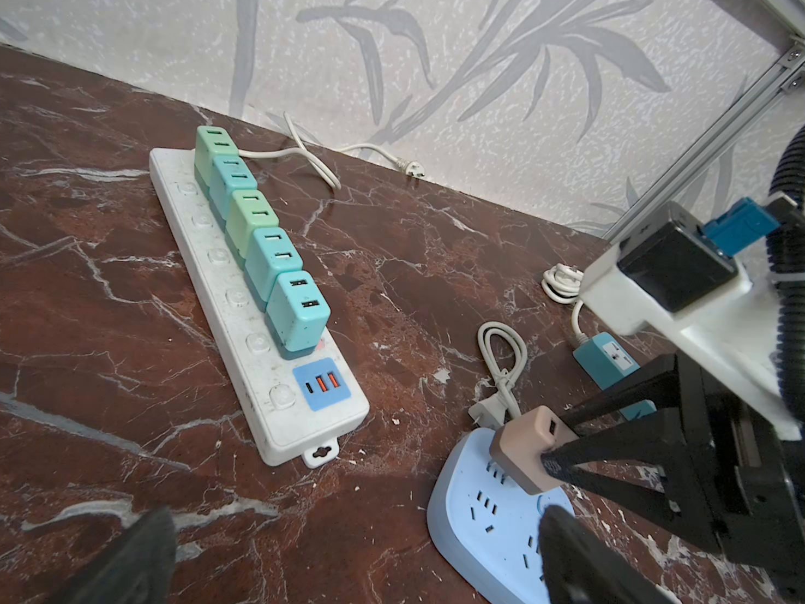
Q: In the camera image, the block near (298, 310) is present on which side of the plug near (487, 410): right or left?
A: left
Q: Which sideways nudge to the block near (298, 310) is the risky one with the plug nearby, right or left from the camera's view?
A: right
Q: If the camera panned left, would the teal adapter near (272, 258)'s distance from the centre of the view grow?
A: no
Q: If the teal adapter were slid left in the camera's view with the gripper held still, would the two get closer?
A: no
